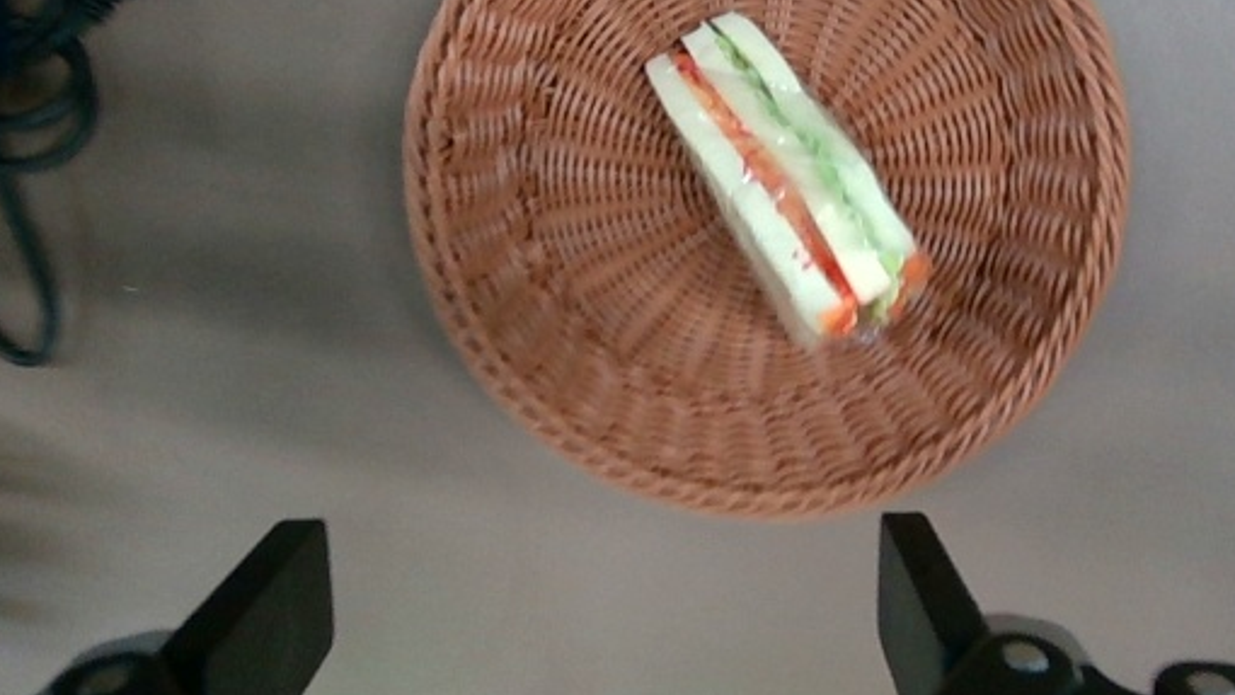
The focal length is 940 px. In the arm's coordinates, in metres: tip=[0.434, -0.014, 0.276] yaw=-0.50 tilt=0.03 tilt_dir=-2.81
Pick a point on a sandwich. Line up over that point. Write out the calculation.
Sandwich: pixel (785, 177)
Spot straight below the gripper: (708, 221)
Error right in the image: about 0.032 m
Error up in the image: about 0.032 m
Image right, in the arm's axes = (cos(yaw), sin(yaw)) = (cos(-0.50), sin(-0.50)) = (0.878, -0.479)
Image up, in the arm's axes = (-sin(yaw), cos(yaw)) = (0.479, 0.878)
Move = error right * image right + error up * image up = 0.032 * (0.878, -0.479) + 0.032 * (0.479, 0.878) = (0.043, 0.013) m
New position = tip + move = (0.434, -0.014) + (0.043, 0.013) = (0.477, -0.001) m
Distance to move = sqrt(0.043^2 + 0.013^2) = 0.045 m
Lined up already (within 0.02 m)? 0.045 >= 0.02, so no
